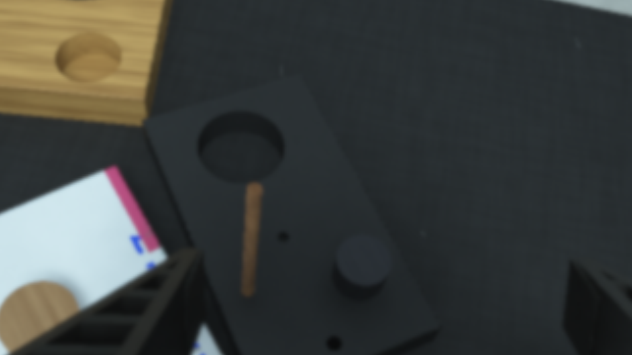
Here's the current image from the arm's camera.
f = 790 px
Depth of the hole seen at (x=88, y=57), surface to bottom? 1.4 cm.
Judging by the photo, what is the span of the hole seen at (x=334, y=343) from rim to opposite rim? 0.6 cm.
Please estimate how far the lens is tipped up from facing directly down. 32°.
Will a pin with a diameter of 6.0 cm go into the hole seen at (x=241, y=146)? No.
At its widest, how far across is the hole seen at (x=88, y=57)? 2.6 cm.
